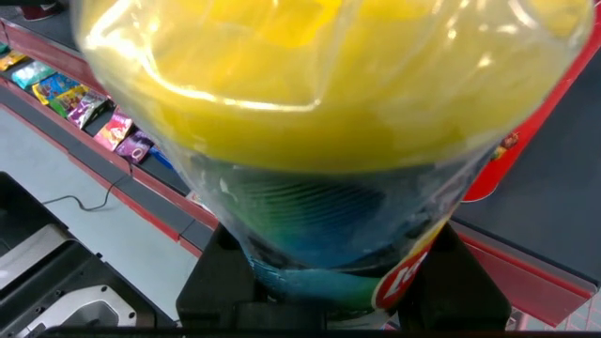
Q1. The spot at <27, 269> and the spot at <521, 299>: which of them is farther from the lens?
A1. The spot at <27, 269>, by depth.

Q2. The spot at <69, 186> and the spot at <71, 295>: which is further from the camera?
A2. The spot at <69, 186> is deeper.

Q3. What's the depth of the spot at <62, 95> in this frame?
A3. Roughly 105.3 cm.

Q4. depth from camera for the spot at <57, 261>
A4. Approximately 45.4 cm.

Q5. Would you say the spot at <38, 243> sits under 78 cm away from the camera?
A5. yes

